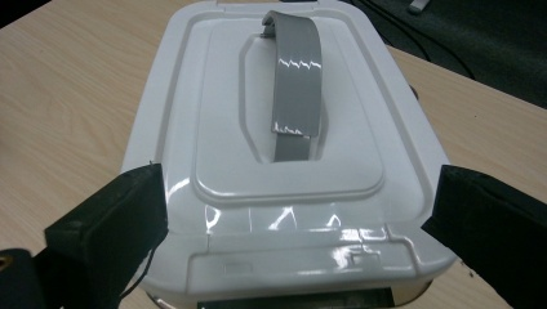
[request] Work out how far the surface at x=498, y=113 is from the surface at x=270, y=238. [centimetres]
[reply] ~37.4 centimetres
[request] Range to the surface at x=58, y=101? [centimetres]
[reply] ~35.8 centimetres
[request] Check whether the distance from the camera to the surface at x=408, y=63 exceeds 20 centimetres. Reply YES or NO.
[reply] YES
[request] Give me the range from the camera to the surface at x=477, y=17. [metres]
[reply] ~1.412 metres
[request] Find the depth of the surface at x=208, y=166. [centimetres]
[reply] ~17.1 centimetres
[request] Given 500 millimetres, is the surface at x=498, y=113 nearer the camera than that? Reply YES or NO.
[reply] YES
